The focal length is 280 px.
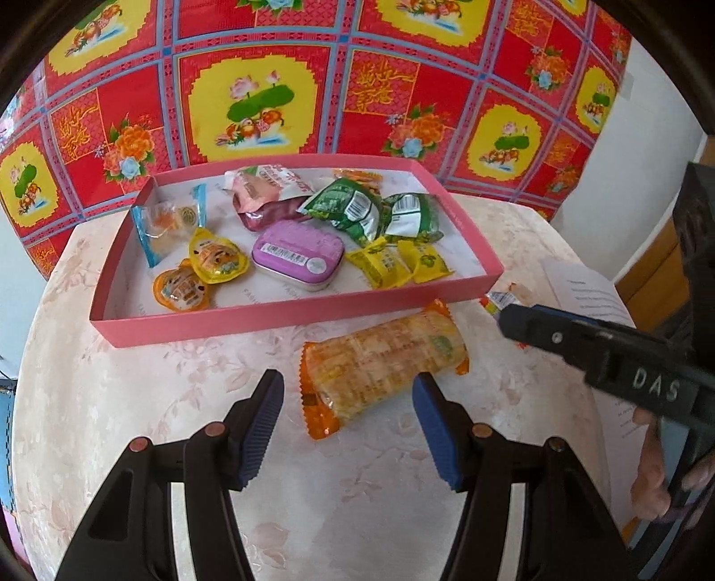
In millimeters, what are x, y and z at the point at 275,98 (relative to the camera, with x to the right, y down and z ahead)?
(-61, -179, 182)

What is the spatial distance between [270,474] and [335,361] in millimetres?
68

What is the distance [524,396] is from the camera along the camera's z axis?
0.155 metres

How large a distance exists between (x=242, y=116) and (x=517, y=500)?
14.04 inches

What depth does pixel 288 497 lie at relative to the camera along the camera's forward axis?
10.6 cm

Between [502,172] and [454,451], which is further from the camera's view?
[502,172]

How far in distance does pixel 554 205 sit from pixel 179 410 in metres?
0.582

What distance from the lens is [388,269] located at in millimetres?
178

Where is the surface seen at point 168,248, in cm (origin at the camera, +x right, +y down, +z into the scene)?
(-13.6, -4.3, 17.4)

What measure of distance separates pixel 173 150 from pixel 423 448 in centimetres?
30.7

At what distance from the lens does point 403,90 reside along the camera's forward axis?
0.196 metres

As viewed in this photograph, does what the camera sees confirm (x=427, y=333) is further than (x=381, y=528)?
Yes

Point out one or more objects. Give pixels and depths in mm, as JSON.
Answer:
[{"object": "counter", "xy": [133, 393], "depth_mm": 119}]

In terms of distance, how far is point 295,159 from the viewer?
0.777 feet

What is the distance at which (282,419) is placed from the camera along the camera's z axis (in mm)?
130

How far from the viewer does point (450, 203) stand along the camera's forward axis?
8.90 inches

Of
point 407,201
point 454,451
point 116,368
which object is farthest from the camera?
point 407,201

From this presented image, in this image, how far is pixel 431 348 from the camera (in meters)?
0.140
